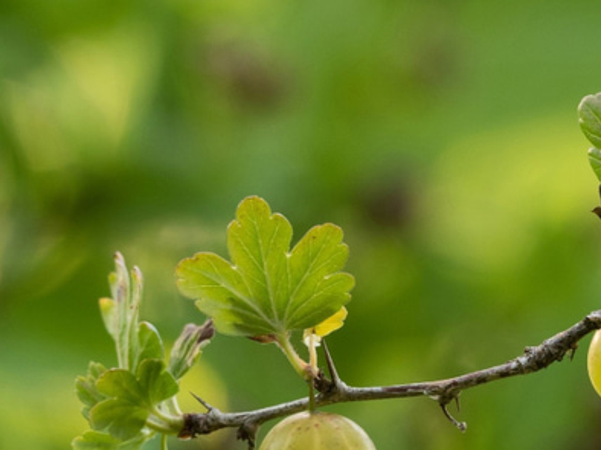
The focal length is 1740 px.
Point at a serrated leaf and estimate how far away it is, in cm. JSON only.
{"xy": [269, 275], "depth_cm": 24.0}
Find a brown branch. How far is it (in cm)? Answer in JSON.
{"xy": [542, 350], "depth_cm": 22.9}
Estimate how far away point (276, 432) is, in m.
0.24
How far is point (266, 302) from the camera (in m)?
0.24
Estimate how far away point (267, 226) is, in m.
0.24
